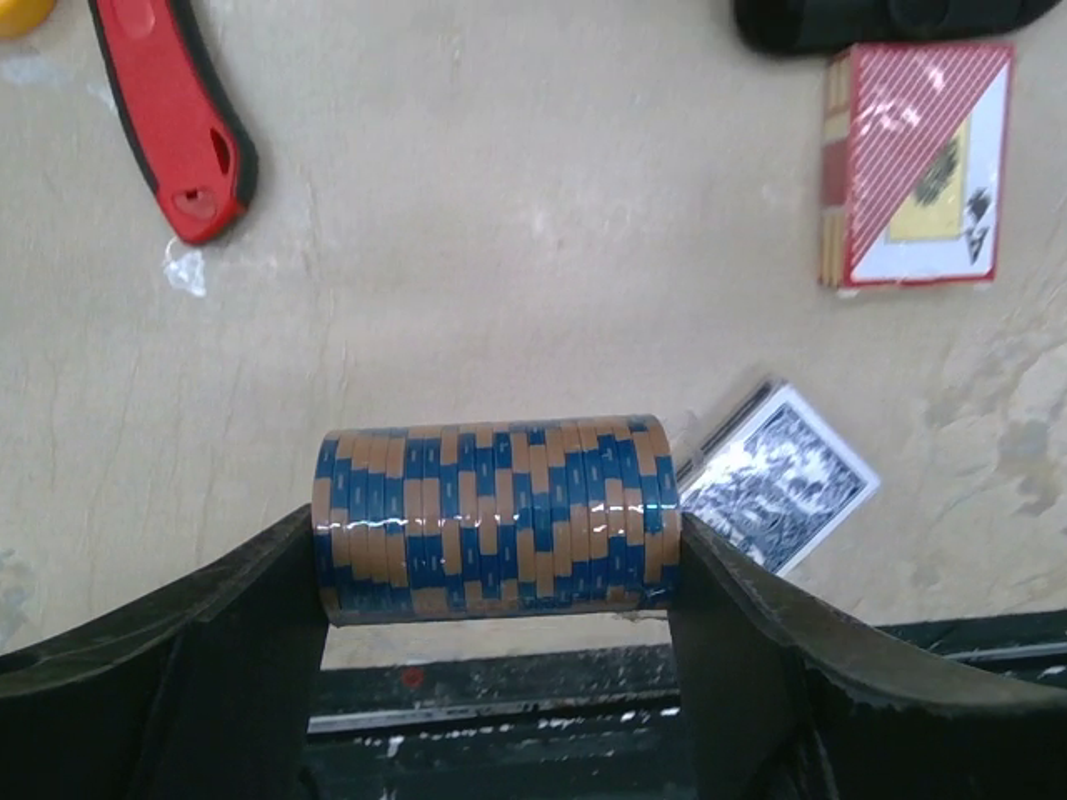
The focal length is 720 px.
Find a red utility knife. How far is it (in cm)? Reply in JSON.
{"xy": [194, 150], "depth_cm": 25.6}
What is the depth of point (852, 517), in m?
0.332
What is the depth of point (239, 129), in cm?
26.2
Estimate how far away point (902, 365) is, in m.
0.318
